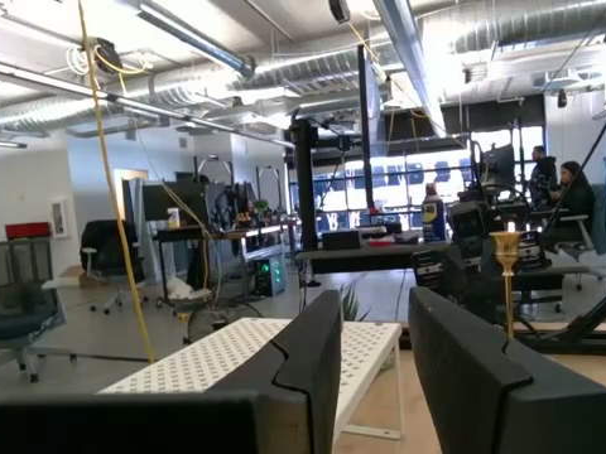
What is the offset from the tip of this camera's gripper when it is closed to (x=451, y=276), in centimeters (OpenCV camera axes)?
(20.5, 5.5, 49.0)

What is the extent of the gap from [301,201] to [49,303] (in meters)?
2.67

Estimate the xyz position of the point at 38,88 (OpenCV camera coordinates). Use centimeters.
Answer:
(-249.5, -130.8, 403.9)

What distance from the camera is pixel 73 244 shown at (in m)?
5.04

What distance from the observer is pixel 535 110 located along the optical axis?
455.0cm

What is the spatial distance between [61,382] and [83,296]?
2335 mm

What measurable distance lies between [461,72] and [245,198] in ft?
9.04

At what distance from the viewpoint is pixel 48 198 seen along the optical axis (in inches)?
197.69

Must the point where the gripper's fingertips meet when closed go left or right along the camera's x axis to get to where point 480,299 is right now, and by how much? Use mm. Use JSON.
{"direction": "right", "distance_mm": 306}

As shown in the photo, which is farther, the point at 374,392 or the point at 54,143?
the point at 54,143

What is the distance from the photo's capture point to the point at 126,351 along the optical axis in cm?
323.1

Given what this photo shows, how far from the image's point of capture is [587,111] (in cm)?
445.0

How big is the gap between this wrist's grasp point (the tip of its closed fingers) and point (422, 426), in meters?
0.47

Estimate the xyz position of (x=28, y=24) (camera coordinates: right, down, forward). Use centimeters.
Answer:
(-212.6, -157.4, 332.5)

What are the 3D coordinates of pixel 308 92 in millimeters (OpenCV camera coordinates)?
(73, -1552, 4742)

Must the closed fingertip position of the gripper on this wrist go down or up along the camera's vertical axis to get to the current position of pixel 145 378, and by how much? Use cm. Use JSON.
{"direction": "down", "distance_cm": 12.0}

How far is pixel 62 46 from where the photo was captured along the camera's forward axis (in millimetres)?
3722

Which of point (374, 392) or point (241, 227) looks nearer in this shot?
point (374, 392)

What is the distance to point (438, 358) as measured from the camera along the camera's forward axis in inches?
3.17

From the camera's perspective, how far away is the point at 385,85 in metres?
4.54

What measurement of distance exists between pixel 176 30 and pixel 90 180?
267.1 centimetres

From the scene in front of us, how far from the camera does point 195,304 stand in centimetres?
412.9

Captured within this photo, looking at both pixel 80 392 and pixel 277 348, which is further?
pixel 80 392

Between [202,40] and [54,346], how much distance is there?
2.81 meters

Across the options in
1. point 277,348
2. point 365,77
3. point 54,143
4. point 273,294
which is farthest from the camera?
point 54,143

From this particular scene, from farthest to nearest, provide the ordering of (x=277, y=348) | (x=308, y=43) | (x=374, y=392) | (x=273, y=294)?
(x=273, y=294) → (x=308, y=43) → (x=374, y=392) → (x=277, y=348)

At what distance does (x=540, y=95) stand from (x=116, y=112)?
4.91 metres
